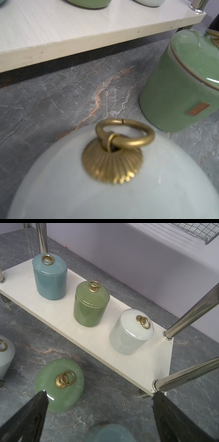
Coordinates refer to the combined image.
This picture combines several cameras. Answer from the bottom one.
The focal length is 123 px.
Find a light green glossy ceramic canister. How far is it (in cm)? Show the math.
Location: (59, 383)
Edge pixels: (46, 364), (74, 403)
Size in pixels = √((74 - 46)² + (403 - 364)²) = 48 px
True size ≈ 7.8 cm
Depth = focal length · true size / size in pixels = 123 · 7.8 / 48 = 20.0 cm
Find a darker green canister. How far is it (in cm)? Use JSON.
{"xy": [91, 306], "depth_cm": 25.0}
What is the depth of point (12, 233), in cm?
55.8
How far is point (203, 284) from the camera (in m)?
0.443
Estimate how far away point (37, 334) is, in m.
0.337
